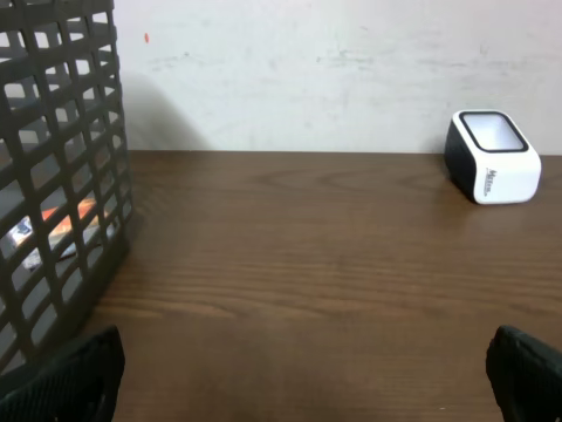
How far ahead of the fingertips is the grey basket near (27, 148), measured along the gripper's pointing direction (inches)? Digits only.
5.2

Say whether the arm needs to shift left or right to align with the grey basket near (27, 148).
left

